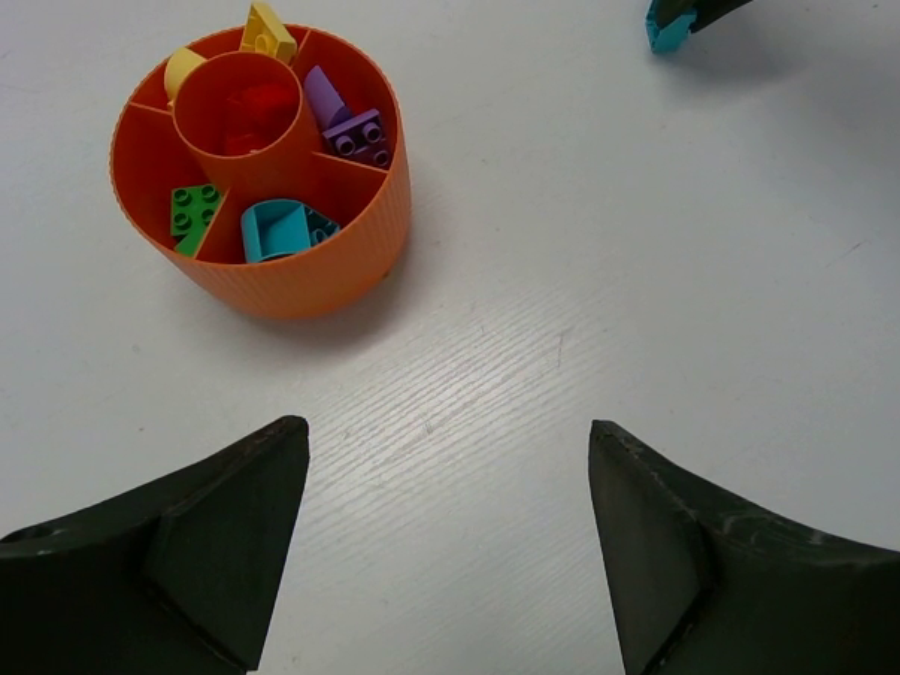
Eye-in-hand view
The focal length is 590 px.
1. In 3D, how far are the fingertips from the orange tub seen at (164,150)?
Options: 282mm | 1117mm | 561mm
282mm
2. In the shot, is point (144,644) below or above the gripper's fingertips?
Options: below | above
below
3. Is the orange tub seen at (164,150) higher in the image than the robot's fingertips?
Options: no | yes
yes
